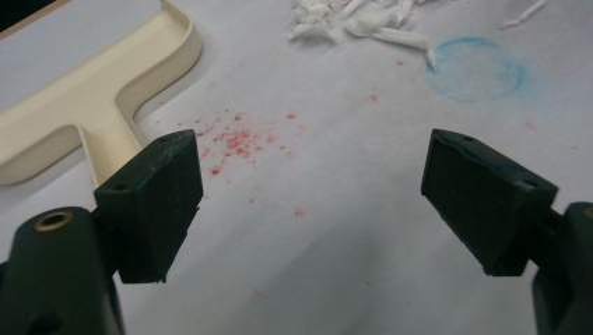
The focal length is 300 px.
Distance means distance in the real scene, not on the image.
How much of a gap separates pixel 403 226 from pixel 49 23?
399mm

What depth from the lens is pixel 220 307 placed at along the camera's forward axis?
122 mm

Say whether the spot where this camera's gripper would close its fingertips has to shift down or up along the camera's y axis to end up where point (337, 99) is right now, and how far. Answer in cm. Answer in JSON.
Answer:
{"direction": "up", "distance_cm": 3.3}

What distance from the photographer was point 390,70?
0.170 metres

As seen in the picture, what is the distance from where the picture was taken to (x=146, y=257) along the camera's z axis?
7.3cm

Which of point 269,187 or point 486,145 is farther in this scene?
point 269,187

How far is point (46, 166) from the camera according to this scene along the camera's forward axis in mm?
189

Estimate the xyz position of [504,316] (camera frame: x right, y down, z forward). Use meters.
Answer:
(0.069, 0.050, 0.101)

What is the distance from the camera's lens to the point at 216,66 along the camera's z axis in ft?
0.686

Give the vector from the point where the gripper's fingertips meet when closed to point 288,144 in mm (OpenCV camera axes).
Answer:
(-9, -8, 51)

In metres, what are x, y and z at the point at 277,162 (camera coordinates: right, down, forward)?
(-0.010, -0.003, 0.154)

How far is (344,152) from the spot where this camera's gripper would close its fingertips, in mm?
45

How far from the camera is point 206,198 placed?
15.2 cm

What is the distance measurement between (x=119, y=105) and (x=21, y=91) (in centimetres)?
14.2

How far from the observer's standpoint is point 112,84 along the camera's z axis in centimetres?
22.5

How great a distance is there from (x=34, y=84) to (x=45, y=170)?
4.48 inches

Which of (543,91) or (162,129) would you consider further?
(162,129)

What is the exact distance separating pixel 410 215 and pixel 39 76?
31.6cm

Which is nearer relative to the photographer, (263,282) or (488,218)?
(488,218)

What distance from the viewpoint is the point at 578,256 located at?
0.056m

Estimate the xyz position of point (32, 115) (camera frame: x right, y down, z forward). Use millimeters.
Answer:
(-199, -40, 227)

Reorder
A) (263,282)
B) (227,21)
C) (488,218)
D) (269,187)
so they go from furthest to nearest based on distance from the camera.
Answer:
1. (227,21)
2. (269,187)
3. (263,282)
4. (488,218)

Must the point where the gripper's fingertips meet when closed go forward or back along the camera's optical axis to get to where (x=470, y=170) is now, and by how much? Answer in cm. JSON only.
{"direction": "back", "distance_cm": 2.9}

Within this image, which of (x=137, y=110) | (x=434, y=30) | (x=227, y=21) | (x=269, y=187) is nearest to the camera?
(x=269, y=187)

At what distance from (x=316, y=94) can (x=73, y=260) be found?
0.465 ft

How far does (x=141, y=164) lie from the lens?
0.264 ft

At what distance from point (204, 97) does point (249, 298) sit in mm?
128
